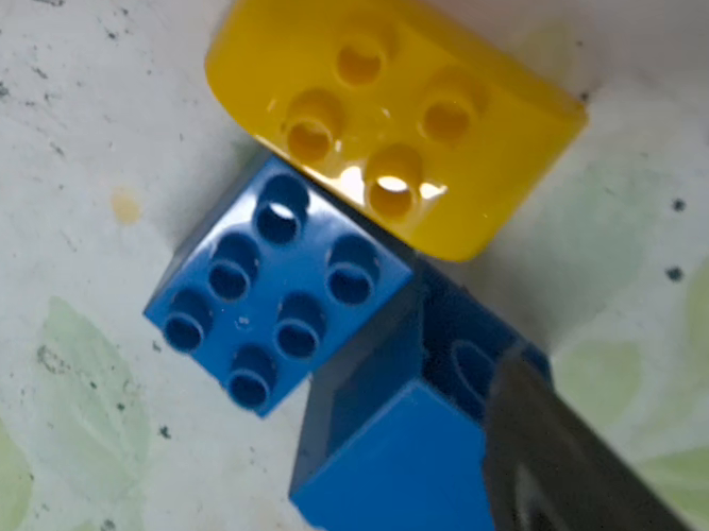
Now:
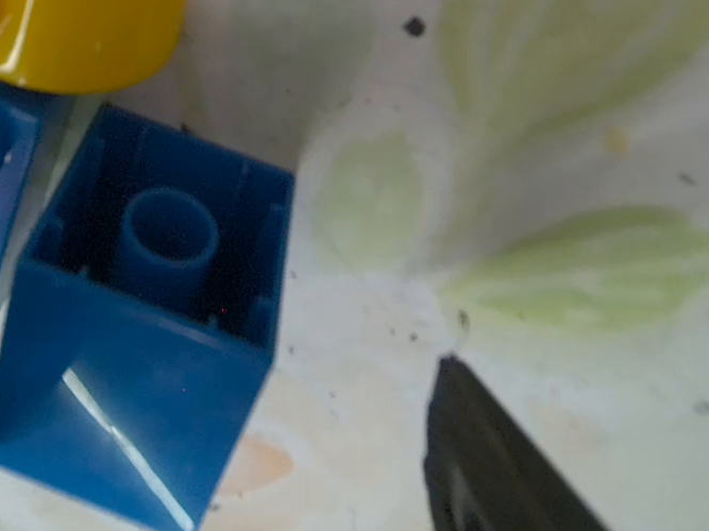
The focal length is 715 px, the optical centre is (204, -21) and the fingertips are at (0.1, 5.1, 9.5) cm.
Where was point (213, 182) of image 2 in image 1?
[505, 344]
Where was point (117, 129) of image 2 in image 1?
[433, 283]
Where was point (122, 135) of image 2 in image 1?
[434, 289]
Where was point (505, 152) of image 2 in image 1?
out of view
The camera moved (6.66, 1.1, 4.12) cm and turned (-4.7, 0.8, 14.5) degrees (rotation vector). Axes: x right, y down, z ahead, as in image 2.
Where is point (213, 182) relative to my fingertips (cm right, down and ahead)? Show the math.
Same point in image 1: (505, 344)
Lens distortion: small
With the camera's turn undone = (505, 344) rotated by (4.7, -0.8, -14.5) degrees = (555, 190)
Shift in x = 555 - 213 = 342 px
Pixels from centre = 555 - 204 = 351 px
Depth = (focal length × move right - pixels from centre × move ahead) / shift = (715 × 6.66 - 351 × 4.12) / 342 = (4761.9 - 1446.12) / 342 = 3315.78 / 342 = 9.7 cm
Right of the camera ≈ 0.1 cm
Down from the camera ≈ 2.6 cm
From the fingertips = (right, down, depth) - fingertips = (0.1, 2.6, 9.7) - (0.1, 5.1, 9.5) = (0.0, -2.5, 0.2) cm
Would the fingertips close on that exact spot? no
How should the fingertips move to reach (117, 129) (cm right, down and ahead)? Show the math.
Same point in image 1: (433, 283)
Lens distortion: small
With the camera's turn undone = (433, 283) rotated by (4.7, -0.8, -14.5) degrees = (475, 152)
Shift in x = 475 - 117 = 358 px
Pixels from centre = 475 - 204 = 271 px
Depth = (focal length × move right - pixels from centre × move ahead) / shift = (715 × 6.66 - 271 × 4.12) / 358 = (4761.9 - 1116.52) / 358 = 3645.38 / 358 = 10.2 cm
Right of the camera = (x - centre x) × depth / focal length = (117 - 204) × 10.2 / 715 = -1.2 cm
Down from the camera = (y - centre y) × depth / focal length = (129 - (-21)) × 10.2 / 715 = 2.1 cm
From the fingertips = (right, down, depth) - fingertips = (-1.2, 2.1, 10.2) - (0.1, 5.1, 9.5) = (-1.3, -3.0, 0.7) cm
Would the fingertips close on that exact spot? no
